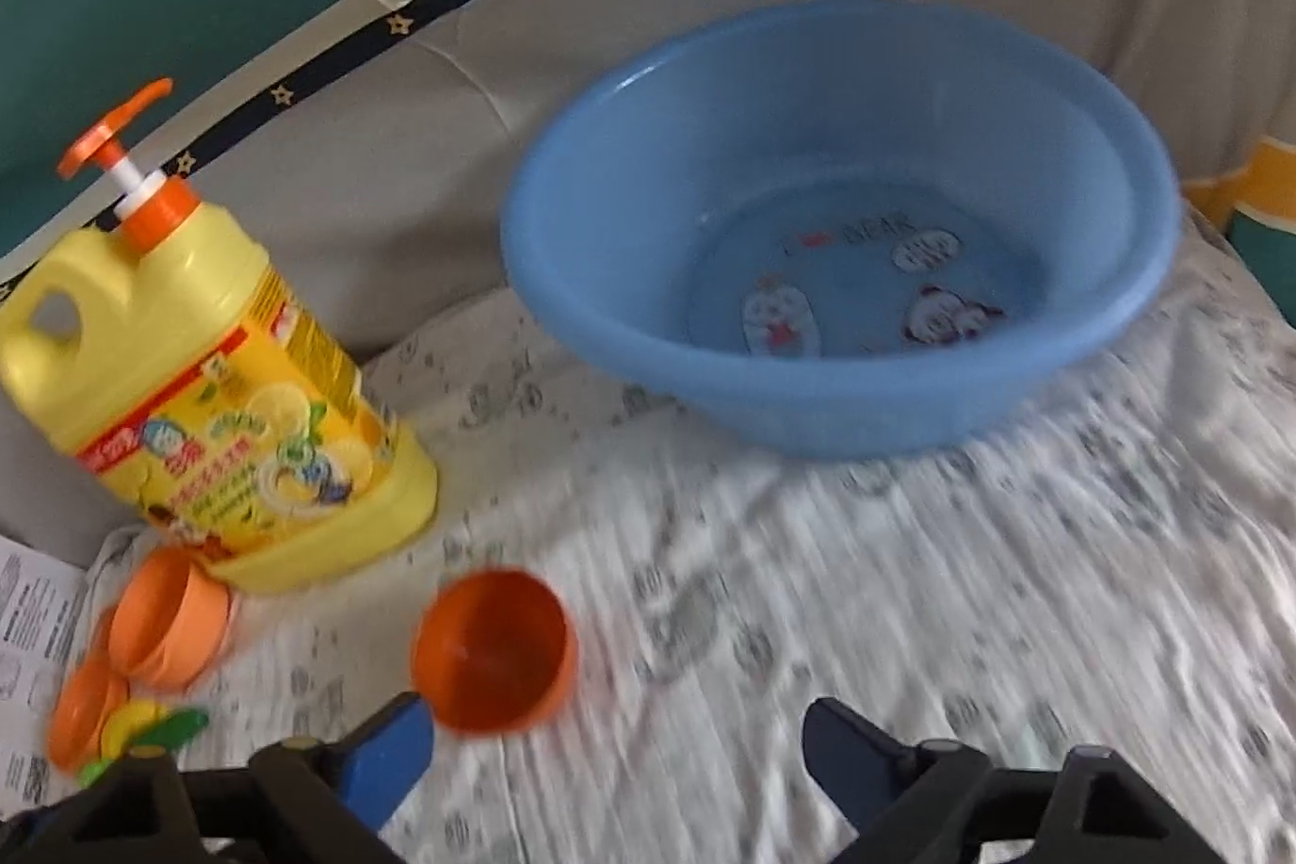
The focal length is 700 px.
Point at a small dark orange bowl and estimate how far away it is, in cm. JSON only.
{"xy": [495, 644], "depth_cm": 27.6}
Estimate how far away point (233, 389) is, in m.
0.255
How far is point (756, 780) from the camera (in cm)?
22.0
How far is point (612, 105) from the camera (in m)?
0.300
